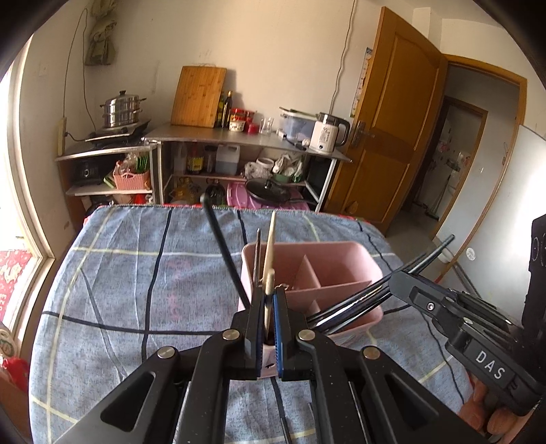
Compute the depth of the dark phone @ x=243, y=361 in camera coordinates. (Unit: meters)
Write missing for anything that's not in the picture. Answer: missing
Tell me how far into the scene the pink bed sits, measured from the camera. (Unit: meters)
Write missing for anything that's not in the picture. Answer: missing
How do the surface at x=145, y=195 and the black chopstick @ x=437, y=252 compare, which is closer to the camera? Write missing for anything that's not in the picture. Answer: black chopstick @ x=437, y=252
Where in the image do you see the wooden door, and how far from the camera (in meters)? Write missing for anything that's not in the picture. Answer: x=392, y=113, 1.07 m
camera distance: the surface at x=369, y=126 less than the surface at x=446, y=235? Answer: yes
Point to a pink divided caddy, then give the depth in meters. Write missing for anything that's not in the picture. Answer: x=338, y=260, 0.25 m
Where in the image do you see the cloth, and how far from the camera (in meters)? Write missing for anything that's not in the picture. Answer: x=113, y=273, 0.28 m
What's the depth to the surface at x=279, y=380? (Unit: meters) Answer: 0.22
